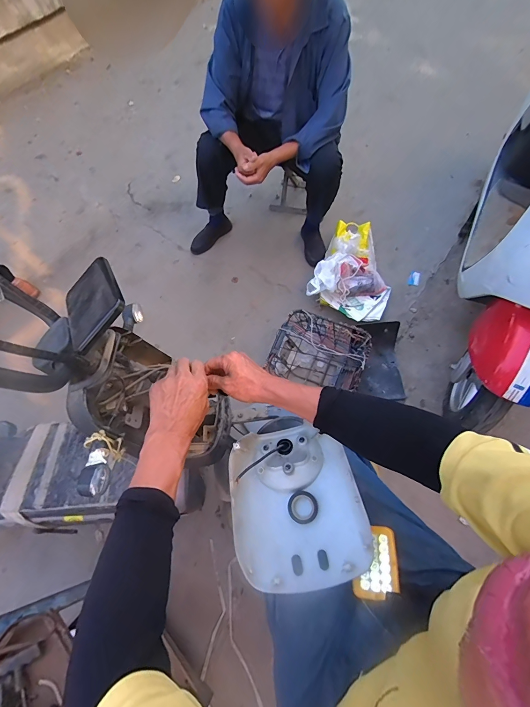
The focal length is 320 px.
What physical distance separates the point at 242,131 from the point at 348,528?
1.330m

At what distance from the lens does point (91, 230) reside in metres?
1.633

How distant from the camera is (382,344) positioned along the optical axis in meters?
1.262

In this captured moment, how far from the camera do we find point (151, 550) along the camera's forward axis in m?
0.367

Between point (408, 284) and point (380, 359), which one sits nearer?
point (380, 359)

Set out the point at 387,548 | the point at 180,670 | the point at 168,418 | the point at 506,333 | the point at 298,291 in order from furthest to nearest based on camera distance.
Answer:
the point at 298,291
the point at 506,333
the point at 180,670
the point at 387,548
the point at 168,418

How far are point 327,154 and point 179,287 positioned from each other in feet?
2.559

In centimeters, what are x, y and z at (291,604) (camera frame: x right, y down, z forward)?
(4.3, 40.7, 52.1)

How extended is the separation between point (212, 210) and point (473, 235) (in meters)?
1.025

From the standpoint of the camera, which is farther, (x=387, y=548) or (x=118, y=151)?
(x=118, y=151)

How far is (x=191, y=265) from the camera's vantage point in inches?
58.34

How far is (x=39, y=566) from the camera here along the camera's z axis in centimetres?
104.4

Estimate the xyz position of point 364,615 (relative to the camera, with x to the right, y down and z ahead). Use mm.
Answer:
(152, 398, 487)

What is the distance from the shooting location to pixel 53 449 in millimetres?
869

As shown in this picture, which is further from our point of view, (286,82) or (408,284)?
(408,284)

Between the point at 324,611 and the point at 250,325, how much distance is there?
1.020m

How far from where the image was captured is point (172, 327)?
1.341 meters

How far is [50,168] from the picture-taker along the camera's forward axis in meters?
1.857

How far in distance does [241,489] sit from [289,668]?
25.9cm

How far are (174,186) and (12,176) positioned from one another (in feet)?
3.038

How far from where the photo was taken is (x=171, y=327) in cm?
134.1

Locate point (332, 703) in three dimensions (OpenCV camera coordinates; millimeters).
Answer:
(87, 453, 416)

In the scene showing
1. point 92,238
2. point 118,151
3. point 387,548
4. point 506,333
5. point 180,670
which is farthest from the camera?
point 118,151
